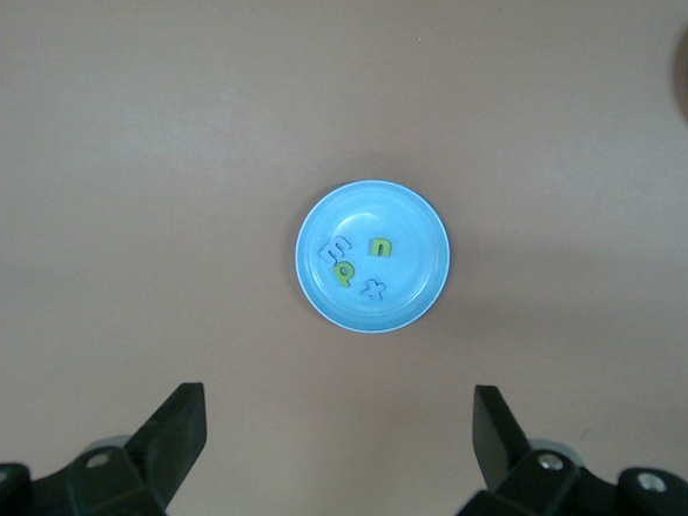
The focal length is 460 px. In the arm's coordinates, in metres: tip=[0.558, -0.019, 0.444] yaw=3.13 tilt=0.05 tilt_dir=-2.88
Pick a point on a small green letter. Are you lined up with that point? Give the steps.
Small green letter: pixel (344, 269)
Going straight down, the gripper lands at: (345, 261)
Offset right in the image: about -0.002 m
Offset up in the image: about -0.011 m
Image right, in the arm's axes = (cos(yaw), sin(yaw)) = (cos(3.13), sin(3.13)) = (-1.000, 0.012)
Image up, in the arm's axes = (-sin(yaw), cos(yaw)) = (-0.012, -1.000)
Move = offset right * image right + offset up * image up = -0.002 * (-1.000, 0.012) + (-0.011) * (-0.012, -1.000) = (0.002, 0.011) m
Target = tip + move = (0.558, -0.019) + (0.002, 0.011) = (0.560, -0.008) m
Distance to move = sqrt(0.002^2 + 0.011^2) = 0.011 m
Lined up (within 0.02 m)? 0.011 < 0.02, so yes
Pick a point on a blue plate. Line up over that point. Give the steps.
Blue plate: pixel (372, 248)
Going straight down, the gripper lands at: (345, 261)
Offset right in the image: about 0.037 m
Offset up in the image: about 0.015 m
Image right, in the arm's axes = (cos(yaw), sin(yaw)) = (cos(3.13), sin(3.13)) = (-1.000, 0.012)
Image up, in the arm's axes = (-sin(yaw), cos(yaw)) = (-0.012, -1.000)
Move = offset right * image right + offset up * image up = 0.037 * (-1.000, 0.012) + 0.015 * (-0.012, -1.000) = (-0.037, -0.015) m
Target = tip + move = (0.558, -0.019) + (-0.037, -0.015) = (0.521, -0.034) m
Distance to move = sqrt((-0.037)^2 + (-0.015)^2) = 0.040 m
Lined up before the move (within 0.02 m)? 0.040 >= 0.02, so no
